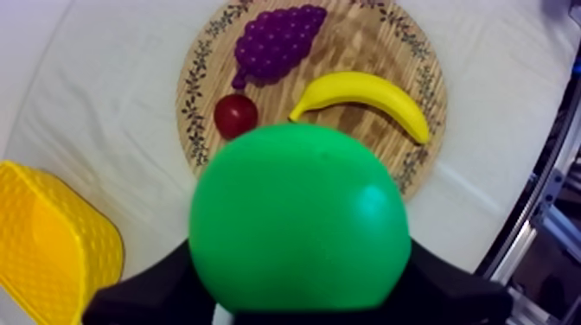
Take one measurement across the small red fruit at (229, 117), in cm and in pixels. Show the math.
True size ≈ 4.9 cm
Edges: (216, 124), (254, 105)
Apparent size = √((254 - 216)² + (124 - 105)²) = 42 px
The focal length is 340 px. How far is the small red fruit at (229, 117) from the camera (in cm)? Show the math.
Distance from the camera = focal length · true size / apparent size = 340 · 4.9 / 42 = 39.7 cm
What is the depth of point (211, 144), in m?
0.413
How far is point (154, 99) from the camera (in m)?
0.428
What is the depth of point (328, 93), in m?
0.376
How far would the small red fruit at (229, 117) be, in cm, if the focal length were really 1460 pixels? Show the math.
Distance from the camera = focal length · true size / apparent size = 1460 · 4.9 / 42 = 170.3 cm
